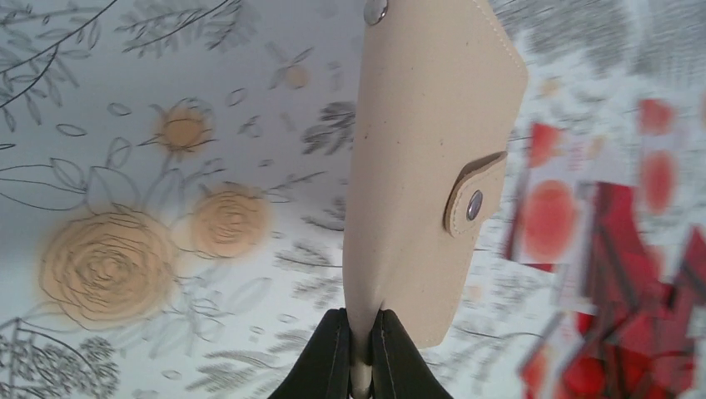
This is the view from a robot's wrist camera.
estimated depth of point 112,356 ... 12.6 centimeters
measured depth of point 385,78 ... 7.7 centimeters
point 307,23 distance from point 112,356 ... 14.6 centimeters
